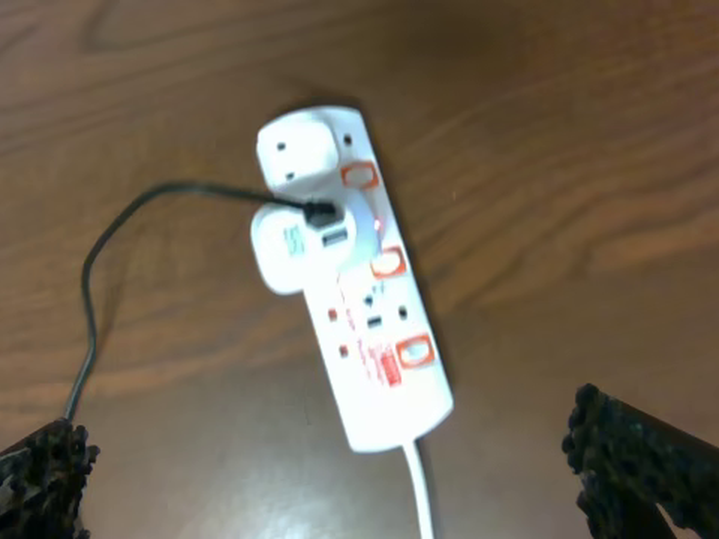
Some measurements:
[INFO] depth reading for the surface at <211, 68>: 328mm.
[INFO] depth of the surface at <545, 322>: 309mm.
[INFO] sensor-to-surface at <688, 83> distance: 314mm.
